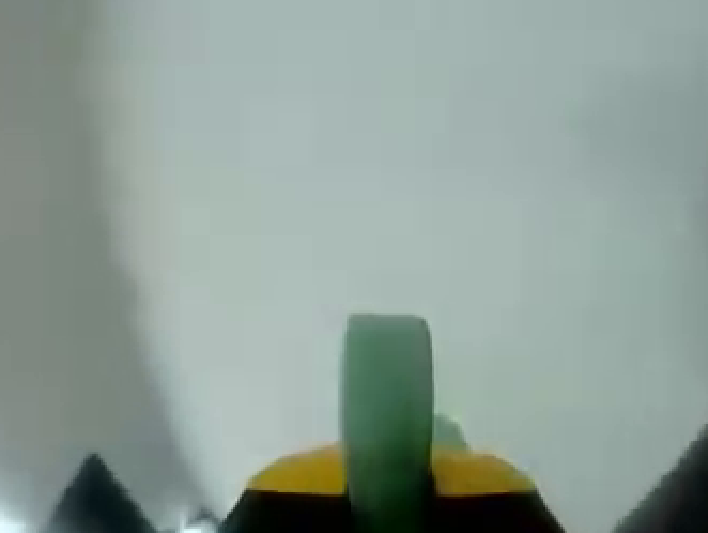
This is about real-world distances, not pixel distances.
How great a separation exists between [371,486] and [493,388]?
1.798 ft

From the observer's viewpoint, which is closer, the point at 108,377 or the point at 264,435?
the point at 264,435

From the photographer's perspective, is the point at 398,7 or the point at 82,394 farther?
the point at 82,394

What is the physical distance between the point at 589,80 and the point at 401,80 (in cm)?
22.6

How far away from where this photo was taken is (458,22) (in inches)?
16.94

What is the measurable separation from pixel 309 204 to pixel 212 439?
108.6 centimetres

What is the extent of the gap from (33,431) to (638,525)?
191.0cm

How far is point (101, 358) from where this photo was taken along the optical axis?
1.506 m

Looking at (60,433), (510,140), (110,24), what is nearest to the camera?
(510,140)

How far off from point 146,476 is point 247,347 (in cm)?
137.9

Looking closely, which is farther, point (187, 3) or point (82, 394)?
point (82, 394)

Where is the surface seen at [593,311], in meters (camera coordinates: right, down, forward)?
(0.263, 0.053, 0.448)

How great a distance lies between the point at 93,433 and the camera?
1.565 meters

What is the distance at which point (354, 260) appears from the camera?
0.669 meters

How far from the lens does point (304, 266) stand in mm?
751

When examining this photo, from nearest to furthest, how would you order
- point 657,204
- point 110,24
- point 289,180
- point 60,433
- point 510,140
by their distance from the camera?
point 657,204 → point 510,140 → point 289,180 → point 110,24 → point 60,433

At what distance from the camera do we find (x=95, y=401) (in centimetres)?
153.2

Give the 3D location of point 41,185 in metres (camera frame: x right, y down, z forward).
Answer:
(-0.976, -0.232, 1.142)

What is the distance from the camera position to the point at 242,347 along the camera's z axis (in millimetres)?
1016

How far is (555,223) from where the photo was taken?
0.446 meters

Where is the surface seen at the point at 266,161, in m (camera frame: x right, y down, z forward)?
(-0.146, -0.171, 0.723)

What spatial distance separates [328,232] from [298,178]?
3.77 inches

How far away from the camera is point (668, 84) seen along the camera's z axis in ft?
1.031
